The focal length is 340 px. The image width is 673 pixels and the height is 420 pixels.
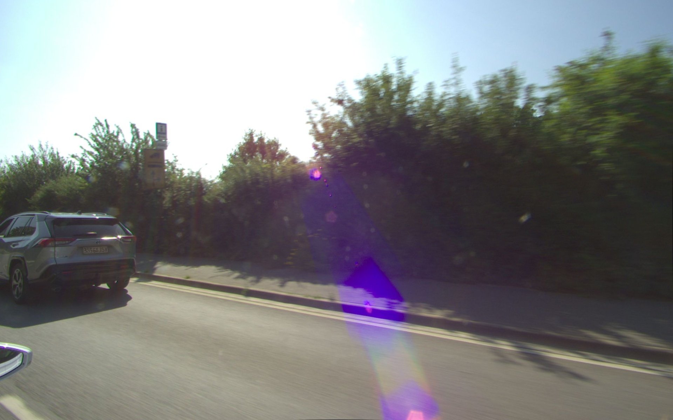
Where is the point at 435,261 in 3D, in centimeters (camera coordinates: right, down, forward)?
(222, 98, 778)

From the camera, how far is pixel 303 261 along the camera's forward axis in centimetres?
892

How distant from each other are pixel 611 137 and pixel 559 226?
1.74m

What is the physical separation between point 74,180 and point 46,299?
16370 millimetres

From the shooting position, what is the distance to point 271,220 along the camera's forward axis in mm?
10372

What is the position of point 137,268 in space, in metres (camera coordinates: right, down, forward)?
(-3.74, 0.94, 6.45)

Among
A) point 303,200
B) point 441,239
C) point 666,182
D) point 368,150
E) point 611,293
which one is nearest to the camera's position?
point 666,182

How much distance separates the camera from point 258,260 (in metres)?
10.4

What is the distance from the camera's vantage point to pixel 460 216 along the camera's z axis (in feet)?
24.9

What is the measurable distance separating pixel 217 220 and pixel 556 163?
9837mm

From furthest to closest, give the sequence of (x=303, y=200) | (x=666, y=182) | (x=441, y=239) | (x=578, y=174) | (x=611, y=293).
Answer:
(x=303, y=200) > (x=441, y=239) > (x=578, y=174) > (x=611, y=293) > (x=666, y=182)

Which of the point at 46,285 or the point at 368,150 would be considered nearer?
the point at 46,285

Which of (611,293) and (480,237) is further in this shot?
(480,237)

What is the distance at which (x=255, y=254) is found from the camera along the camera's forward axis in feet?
35.8

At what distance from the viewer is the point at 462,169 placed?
755 cm

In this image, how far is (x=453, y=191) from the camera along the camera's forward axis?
7627mm

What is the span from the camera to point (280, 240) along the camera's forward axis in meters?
10.1

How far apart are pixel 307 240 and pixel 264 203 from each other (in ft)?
6.58

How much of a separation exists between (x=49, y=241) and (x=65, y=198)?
45.4ft

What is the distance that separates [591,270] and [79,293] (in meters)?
8.86

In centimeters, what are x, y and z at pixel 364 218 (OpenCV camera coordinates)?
(68, 6, 869)

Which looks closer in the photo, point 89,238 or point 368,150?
point 89,238

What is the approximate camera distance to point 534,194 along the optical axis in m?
6.91
